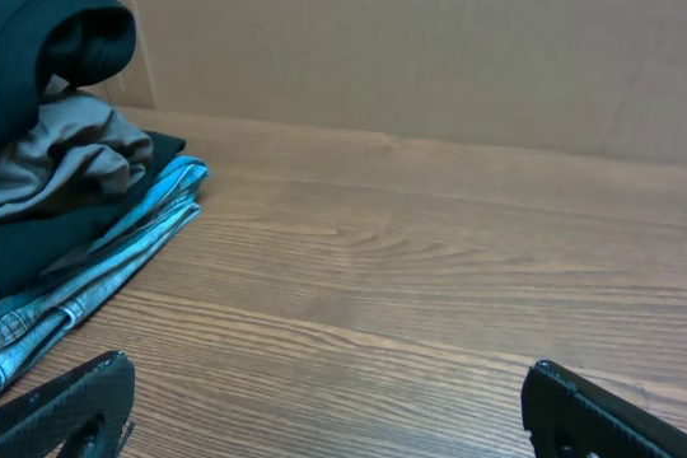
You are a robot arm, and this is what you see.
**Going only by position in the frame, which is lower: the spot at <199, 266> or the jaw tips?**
the jaw tips

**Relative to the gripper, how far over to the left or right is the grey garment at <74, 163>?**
left by 17.0 centimetres

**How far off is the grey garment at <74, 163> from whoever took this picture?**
27.2 centimetres

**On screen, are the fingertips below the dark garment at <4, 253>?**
yes

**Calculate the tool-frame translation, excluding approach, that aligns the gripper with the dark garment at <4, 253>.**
left by 18.7 centimetres and down by 4.3 centimetres

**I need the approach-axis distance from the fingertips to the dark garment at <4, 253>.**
13.4 centimetres

